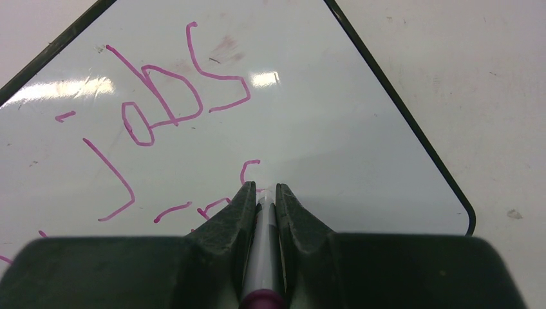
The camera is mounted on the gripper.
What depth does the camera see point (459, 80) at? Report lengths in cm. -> Depth: 28.5cm.
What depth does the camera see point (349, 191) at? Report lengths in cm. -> Depth: 20.1cm.
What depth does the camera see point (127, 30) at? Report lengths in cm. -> Depth: 15.3cm.
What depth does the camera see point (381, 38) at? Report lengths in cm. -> Depth: 30.8cm.
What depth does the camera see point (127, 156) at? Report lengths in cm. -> Depth: 16.8cm.
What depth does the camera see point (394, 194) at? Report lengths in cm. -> Depth: 20.9cm.
